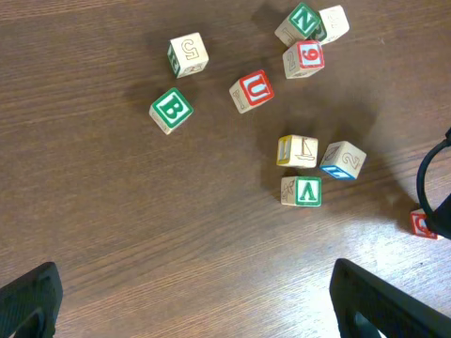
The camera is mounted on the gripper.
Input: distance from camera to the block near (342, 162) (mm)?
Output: 323
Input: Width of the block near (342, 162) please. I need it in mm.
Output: 40
